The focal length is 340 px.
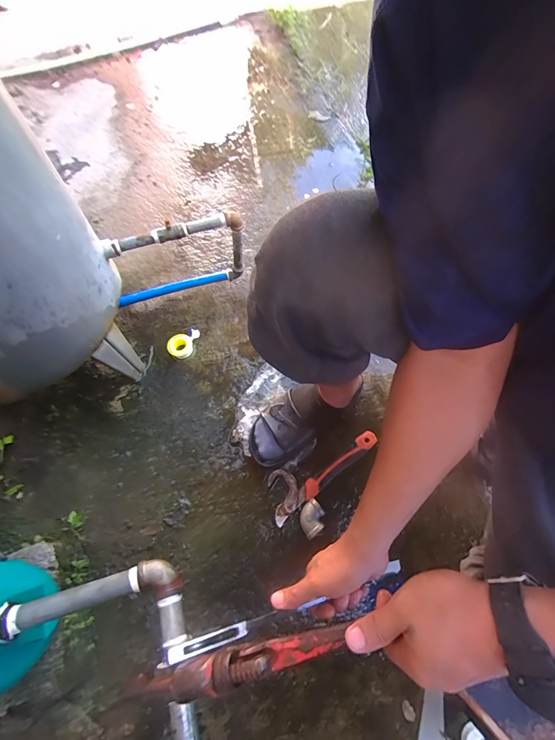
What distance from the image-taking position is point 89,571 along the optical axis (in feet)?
1.930

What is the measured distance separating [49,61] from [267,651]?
2.141 metres

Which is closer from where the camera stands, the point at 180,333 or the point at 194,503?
the point at 194,503

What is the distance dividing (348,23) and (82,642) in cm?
202.9

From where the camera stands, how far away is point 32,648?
1.367 feet

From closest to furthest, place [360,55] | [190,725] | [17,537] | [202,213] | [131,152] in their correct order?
1. [190,725]
2. [17,537]
3. [202,213]
4. [131,152]
5. [360,55]

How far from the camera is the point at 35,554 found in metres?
0.524

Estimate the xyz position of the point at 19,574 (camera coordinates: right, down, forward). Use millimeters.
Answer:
(-332, 263, 442)

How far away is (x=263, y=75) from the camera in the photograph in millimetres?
1201

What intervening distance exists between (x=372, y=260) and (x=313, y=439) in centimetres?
46.8

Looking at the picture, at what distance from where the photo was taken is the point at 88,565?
23.37 inches

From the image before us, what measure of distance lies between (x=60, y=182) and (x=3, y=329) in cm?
22.1

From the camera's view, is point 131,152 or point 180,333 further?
point 131,152

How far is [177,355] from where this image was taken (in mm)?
758

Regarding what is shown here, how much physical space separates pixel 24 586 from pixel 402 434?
50.0cm

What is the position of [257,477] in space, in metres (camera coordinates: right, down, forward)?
(-0.037, 0.203, 0.651)

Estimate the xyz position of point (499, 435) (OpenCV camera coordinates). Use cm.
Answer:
(24.7, 7.3, 38.4)

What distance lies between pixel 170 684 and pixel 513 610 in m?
0.298

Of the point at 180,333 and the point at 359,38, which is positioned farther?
the point at 359,38

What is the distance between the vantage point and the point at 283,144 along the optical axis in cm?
107.3

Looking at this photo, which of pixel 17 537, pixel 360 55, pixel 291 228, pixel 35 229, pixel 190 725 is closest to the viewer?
pixel 291 228

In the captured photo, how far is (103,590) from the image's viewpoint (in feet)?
1.276

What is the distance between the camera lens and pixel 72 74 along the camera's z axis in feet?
4.415
